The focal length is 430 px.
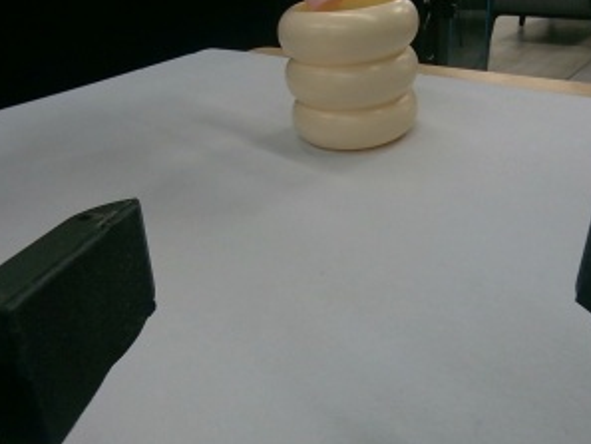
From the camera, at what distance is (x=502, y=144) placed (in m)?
0.307

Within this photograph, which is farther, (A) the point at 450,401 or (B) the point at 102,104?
(B) the point at 102,104

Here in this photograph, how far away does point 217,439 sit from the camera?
0.157m

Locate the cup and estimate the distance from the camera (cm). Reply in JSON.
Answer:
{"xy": [351, 72], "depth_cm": 29.6}

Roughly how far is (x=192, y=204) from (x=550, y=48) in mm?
3335

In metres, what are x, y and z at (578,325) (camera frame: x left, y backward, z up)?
(-0.116, -0.167, -0.042)

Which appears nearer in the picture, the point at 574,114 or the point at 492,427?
the point at 492,427

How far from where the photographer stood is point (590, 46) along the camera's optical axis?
2729 millimetres

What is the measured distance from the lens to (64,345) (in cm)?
6.7

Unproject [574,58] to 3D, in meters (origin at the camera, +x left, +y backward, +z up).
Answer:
(-1.759, -2.568, 1.033)

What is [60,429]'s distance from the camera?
0.066 meters

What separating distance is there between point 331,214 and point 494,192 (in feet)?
0.332

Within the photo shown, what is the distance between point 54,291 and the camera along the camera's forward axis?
0.065 meters

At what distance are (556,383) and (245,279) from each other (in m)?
0.146

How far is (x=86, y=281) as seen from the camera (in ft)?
0.237

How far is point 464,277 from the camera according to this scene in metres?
0.201

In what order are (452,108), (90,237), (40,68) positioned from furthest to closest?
(40,68), (452,108), (90,237)

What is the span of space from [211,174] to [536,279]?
0.234 metres
